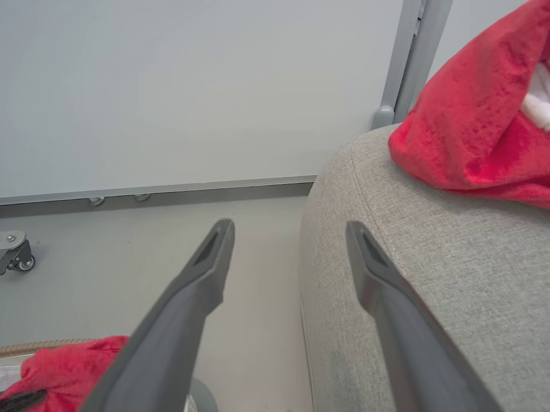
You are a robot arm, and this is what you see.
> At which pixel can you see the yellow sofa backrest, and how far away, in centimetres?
This photo doesn't show any yellow sofa backrest.
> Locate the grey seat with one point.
[456, 274]
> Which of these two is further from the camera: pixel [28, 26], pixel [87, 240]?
Looks like pixel [87, 240].
